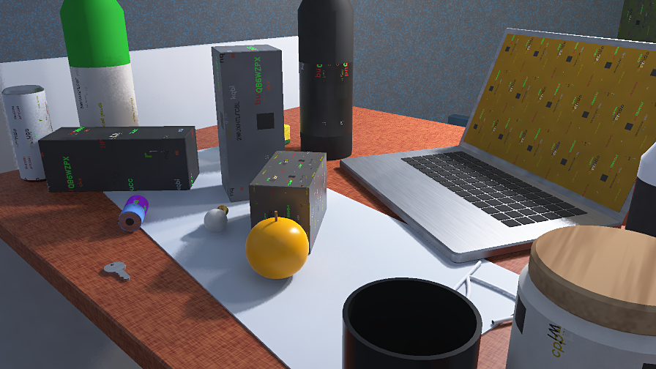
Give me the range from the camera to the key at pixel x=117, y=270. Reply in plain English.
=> 509 mm.
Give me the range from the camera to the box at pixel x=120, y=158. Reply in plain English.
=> 696 mm.
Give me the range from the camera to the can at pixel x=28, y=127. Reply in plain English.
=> 720 mm.
